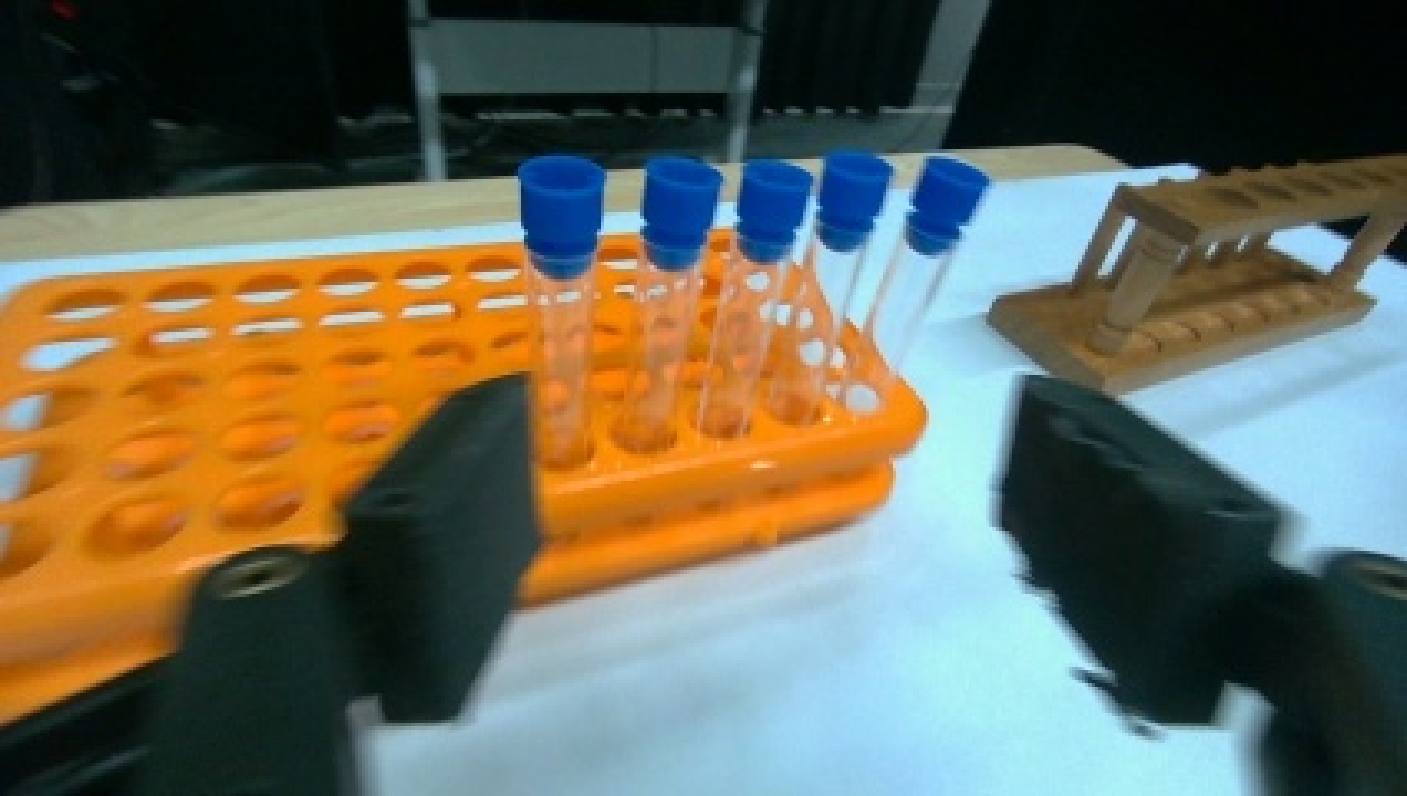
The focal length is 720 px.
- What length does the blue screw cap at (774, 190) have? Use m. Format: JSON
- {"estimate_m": 0.022}
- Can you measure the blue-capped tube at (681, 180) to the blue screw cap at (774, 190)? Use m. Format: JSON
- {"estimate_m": 0.023}
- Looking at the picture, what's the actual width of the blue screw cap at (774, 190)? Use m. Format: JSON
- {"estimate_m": 0.015}
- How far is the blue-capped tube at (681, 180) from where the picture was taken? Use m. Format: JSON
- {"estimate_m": 0.142}
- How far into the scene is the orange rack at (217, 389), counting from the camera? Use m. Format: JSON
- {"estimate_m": 0.184}
